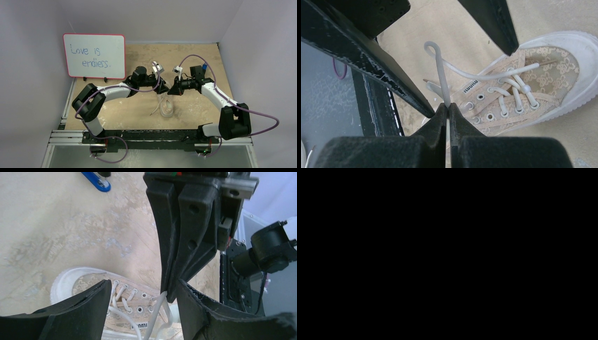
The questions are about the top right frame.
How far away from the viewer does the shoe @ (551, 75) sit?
Approximately 18.5 cm.

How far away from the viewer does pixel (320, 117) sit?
Approximately 51.0 cm.

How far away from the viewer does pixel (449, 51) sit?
Approximately 30.6 cm.

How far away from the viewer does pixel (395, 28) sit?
Approximately 39.4 cm.

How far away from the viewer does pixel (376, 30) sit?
Approximately 13.0 cm.

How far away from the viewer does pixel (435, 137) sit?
Approximately 7.5 cm.

